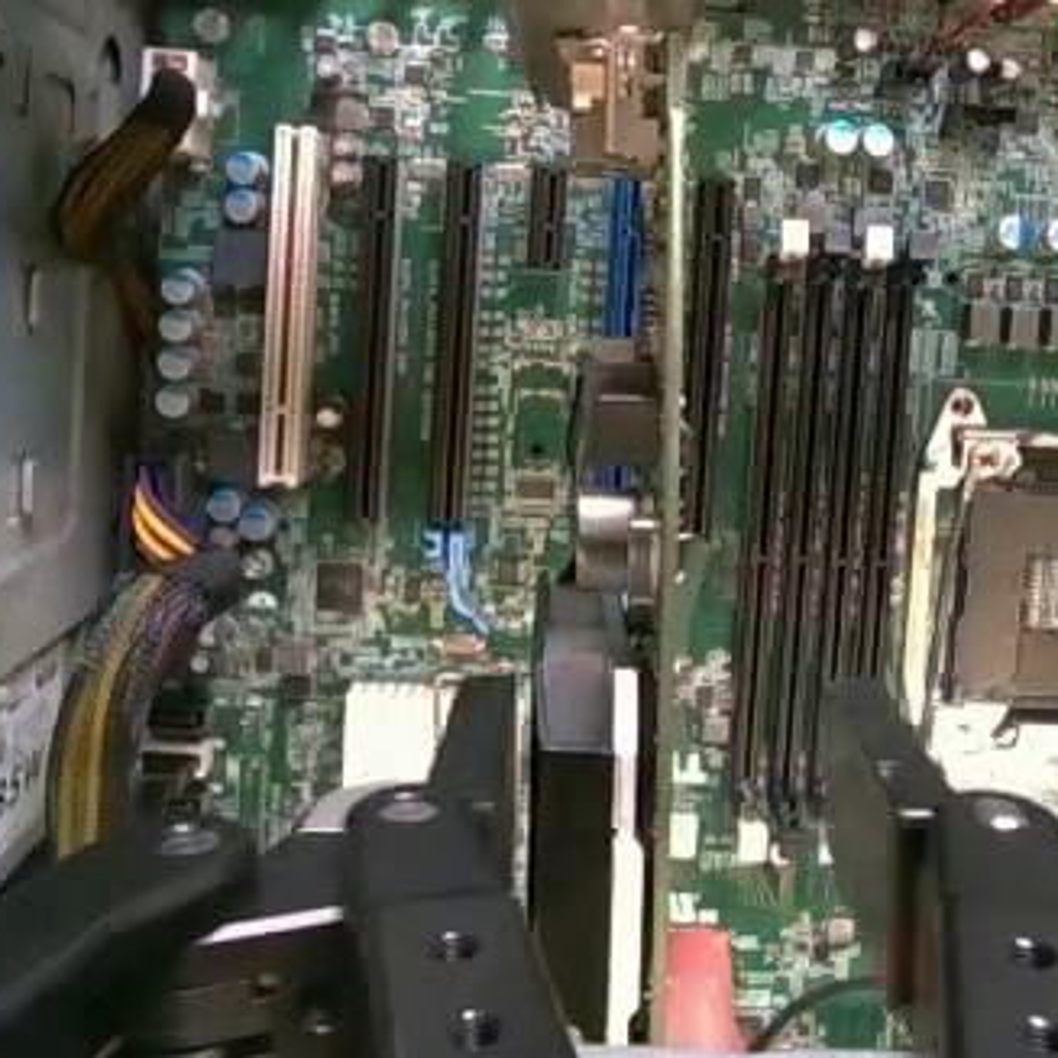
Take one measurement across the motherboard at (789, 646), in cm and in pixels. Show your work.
Real span ≈ 25.5 cm
Opposite edges: (775, 4), (797, 994)
Apparent span = sqrt((797 - 775)^2 + (994 - 4)^2) = 990 px
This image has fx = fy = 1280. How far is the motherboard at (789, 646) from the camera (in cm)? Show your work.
Distance = focal length * real span / apparent span = 1280 * 25.5 / 990 = 33.0 cm
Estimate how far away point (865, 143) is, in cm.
31.2
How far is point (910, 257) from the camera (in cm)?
30.5
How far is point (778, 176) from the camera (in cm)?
31.9
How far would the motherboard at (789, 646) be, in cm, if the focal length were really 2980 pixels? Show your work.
Distance = focal length * real span / apparent span = 2980 * 25.5 / 990 = 76.8 cm
